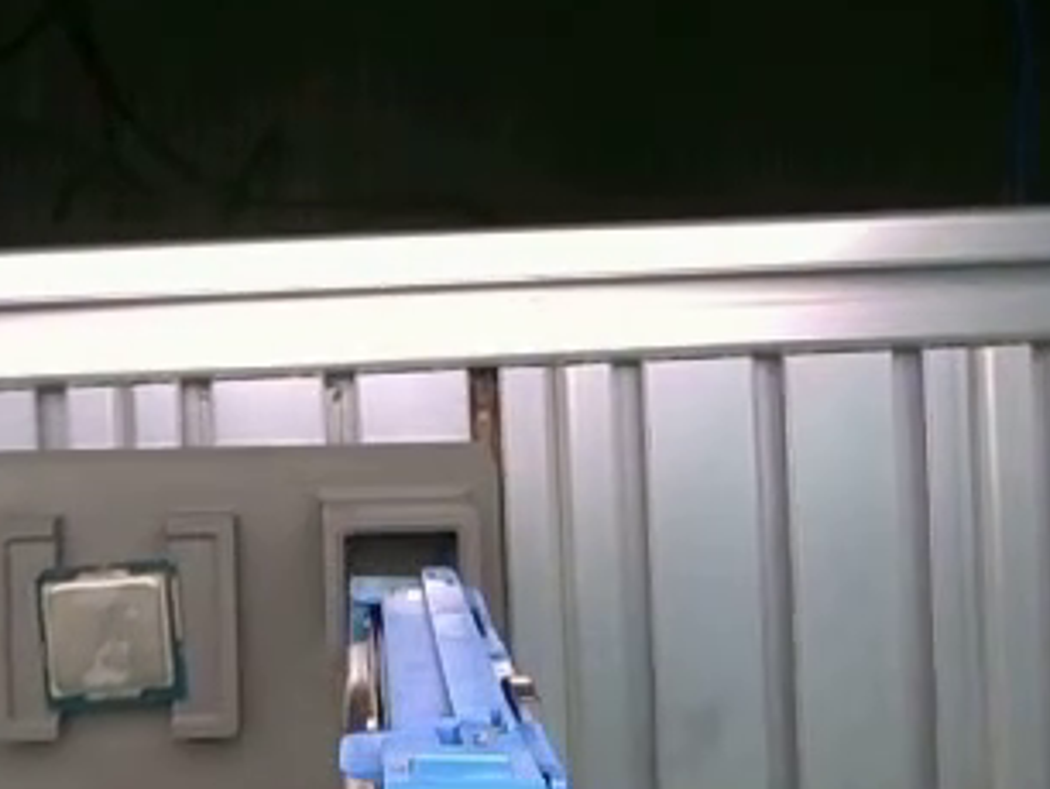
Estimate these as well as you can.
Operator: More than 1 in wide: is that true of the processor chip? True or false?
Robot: true
